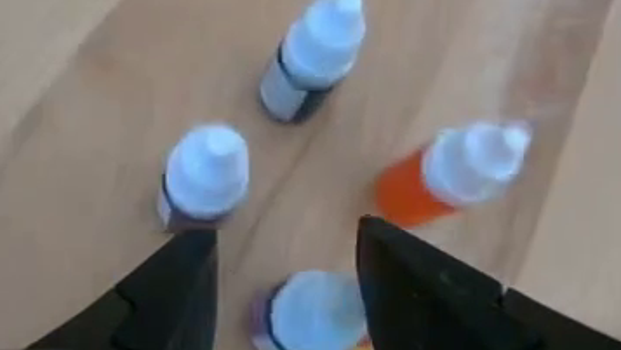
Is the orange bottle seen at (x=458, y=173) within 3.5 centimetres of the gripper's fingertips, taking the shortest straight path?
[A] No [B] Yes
A
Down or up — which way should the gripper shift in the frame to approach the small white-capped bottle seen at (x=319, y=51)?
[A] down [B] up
B
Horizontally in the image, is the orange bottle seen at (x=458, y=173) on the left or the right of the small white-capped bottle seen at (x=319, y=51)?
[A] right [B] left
A
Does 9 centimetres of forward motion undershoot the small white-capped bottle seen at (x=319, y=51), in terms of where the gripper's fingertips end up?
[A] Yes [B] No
B
